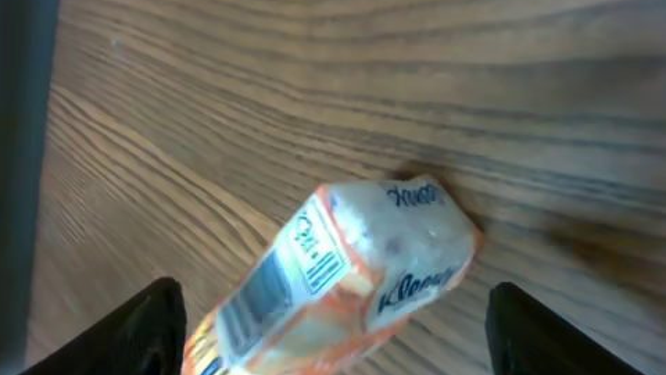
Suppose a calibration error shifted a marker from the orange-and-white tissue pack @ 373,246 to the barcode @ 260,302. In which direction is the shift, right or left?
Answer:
left
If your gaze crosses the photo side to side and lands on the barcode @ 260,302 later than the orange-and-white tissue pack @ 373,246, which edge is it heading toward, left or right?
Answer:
left
